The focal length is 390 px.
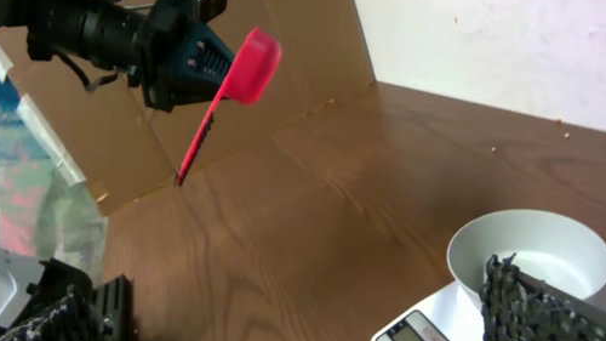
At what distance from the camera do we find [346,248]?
1.821 ft

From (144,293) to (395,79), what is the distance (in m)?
0.768

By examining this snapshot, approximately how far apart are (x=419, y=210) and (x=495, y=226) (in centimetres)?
17.8

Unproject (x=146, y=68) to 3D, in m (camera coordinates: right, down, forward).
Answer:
(-0.133, -0.086, 0.323)

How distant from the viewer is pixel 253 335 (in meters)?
0.474

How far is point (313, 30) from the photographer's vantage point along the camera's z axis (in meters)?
1.010

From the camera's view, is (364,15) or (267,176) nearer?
(267,176)

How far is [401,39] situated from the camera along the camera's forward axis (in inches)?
36.15

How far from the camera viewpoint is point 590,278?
0.341 meters

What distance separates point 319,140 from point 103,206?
56.4 centimetres

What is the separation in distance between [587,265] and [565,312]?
1.115ft

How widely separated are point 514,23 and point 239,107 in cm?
61.6

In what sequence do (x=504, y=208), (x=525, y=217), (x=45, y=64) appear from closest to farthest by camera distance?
(x=525, y=217)
(x=504, y=208)
(x=45, y=64)

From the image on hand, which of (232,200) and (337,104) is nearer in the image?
(232,200)

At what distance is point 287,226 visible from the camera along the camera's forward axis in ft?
2.128

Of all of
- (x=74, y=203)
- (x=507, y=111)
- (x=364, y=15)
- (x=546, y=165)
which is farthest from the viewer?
(x=364, y=15)

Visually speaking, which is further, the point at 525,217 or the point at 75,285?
the point at 75,285

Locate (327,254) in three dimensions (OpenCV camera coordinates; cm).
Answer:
(3.4, 11.8, 55.7)

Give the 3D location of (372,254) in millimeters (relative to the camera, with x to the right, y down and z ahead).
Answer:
(91, 111, 528)

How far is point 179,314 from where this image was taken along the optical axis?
54.6cm

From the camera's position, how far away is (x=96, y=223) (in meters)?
0.964

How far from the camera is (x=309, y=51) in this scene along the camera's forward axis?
1024mm

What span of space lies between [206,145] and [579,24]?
0.772 metres
